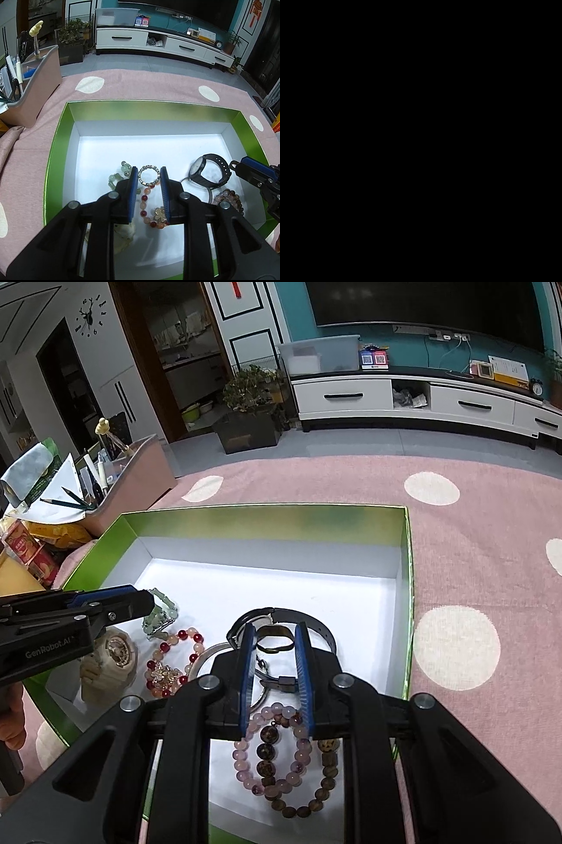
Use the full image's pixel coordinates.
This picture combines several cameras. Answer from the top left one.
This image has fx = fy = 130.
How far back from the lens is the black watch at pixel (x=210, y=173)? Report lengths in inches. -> Roughly 7.5in from the viewpoint.
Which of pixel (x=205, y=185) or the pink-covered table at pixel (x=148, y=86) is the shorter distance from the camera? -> Pixel (x=205, y=185) is the nearer one.
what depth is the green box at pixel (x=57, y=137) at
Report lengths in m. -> Its depth is about 0.116m.
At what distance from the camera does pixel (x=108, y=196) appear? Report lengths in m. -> 0.080m, roughly.
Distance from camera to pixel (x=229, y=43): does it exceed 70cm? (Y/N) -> Y
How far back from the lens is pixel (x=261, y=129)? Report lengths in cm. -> The camera is 29.0cm from pixel (x=261, y=129).
